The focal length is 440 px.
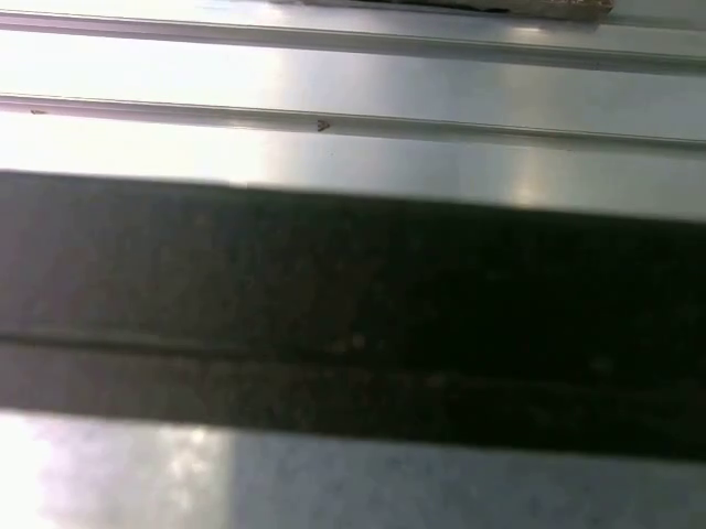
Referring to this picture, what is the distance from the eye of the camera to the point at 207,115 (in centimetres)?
20.3

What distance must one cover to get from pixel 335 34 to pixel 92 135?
12.3 centimetres

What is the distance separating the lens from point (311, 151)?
20.2cm

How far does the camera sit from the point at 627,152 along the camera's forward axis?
20.1 cm

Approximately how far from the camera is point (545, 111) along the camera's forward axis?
0.660ft

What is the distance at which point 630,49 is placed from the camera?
202 mm

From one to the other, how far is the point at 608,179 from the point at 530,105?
0.05m

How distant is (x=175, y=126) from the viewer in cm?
20.2

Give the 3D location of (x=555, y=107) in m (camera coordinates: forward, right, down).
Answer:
(0.201, 0.095, -0.075)

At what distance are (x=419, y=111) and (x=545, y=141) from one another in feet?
0.20

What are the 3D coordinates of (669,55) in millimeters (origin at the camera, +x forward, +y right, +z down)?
(202, 149, -100)

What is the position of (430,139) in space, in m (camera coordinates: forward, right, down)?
(0.202, 0.037, -0.060)

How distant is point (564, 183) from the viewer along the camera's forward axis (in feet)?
0.65

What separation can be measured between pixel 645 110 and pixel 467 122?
0.08m

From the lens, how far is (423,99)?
20.2cm

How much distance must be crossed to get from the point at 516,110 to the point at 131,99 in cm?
17.8

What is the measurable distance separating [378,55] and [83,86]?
138 millimetres

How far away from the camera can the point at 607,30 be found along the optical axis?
20.2 centimetres
